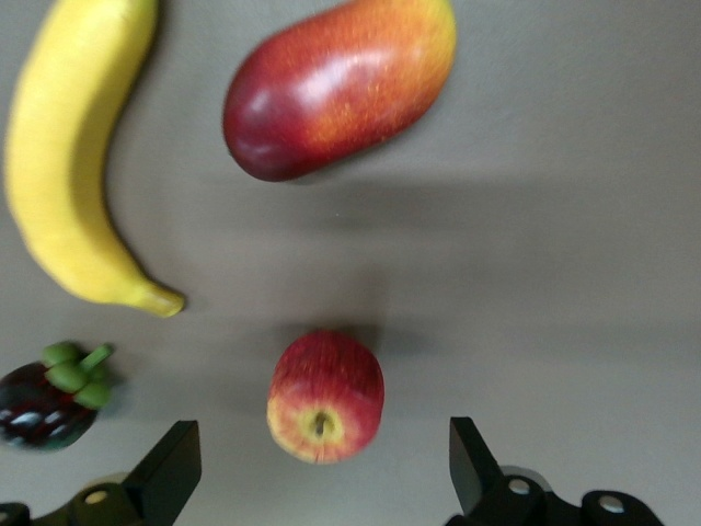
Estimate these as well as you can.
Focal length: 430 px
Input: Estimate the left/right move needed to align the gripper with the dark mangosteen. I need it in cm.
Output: 17.9 left
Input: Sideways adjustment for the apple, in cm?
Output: 0.5 left
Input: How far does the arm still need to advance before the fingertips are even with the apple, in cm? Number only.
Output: 6.7
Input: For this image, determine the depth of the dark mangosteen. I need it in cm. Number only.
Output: 26.2
